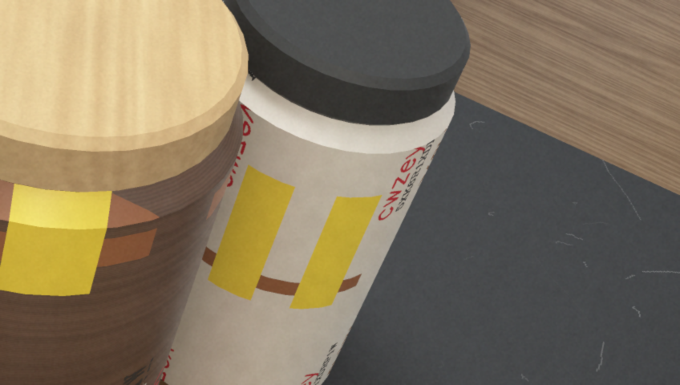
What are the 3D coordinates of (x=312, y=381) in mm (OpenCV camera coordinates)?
(-8, 57, 371)

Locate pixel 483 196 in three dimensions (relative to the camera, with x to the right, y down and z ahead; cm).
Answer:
(5.8, 0.1, 49.1)

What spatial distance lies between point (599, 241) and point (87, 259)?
0.287m

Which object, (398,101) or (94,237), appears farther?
(398,101)

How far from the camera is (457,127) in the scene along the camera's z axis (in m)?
0.520

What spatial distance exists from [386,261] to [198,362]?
111mm

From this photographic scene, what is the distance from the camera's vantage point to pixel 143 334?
0.286 meters

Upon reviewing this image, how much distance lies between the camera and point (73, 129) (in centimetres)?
23.7

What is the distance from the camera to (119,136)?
0.240 meters

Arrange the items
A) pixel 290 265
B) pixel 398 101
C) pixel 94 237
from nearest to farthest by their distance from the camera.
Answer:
pixel 94 237
pixel 398 101
pixel 290 265

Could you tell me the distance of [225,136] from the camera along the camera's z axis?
0.903ft

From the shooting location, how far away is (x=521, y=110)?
5.454 ft

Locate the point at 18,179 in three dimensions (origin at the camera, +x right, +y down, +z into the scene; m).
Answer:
(-0.063, -0.003, 0.239)

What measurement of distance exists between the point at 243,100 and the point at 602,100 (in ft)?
4.935

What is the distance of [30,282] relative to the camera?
0.833 feet

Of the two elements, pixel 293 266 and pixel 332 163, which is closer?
pixel 332 163

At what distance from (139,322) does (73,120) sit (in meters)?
0.061

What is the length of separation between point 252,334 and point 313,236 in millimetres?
41

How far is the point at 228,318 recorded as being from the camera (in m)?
0.339

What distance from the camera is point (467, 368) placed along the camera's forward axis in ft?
1.372

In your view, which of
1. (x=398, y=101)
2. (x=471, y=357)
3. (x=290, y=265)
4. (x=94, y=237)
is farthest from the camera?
(x=471, y=357)

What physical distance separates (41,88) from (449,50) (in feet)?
0.359

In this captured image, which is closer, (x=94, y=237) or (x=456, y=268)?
(x=94, y=237)
